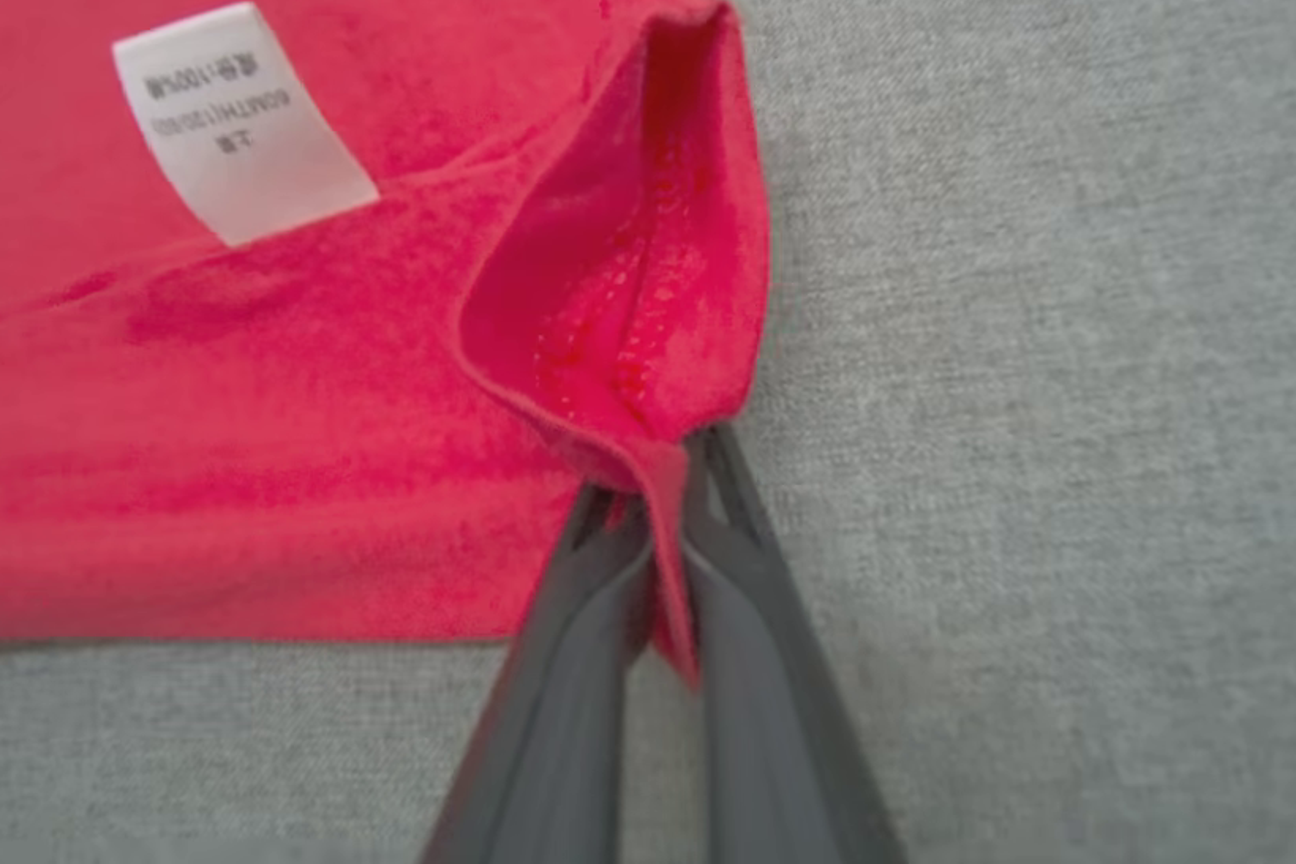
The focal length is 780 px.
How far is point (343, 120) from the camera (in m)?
0.133
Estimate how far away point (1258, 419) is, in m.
0.088
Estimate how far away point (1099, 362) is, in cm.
9.4
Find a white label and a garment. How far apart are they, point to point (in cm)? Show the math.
White label: pixel (252, 155), depth ≈ 11.2 cm
Garment: pixel (33, 419), depth ≈ 12.5 cm
Offset in the image plane ≈ 5.8 cm
Depth offset = 12.5 - 11.2 = 1.3 cm
Straight-line distance = sqrt(offset in the image plane^2 + depth offset^2) = sqrt(5.8^2 + 1.3^2) = 5.9 cm
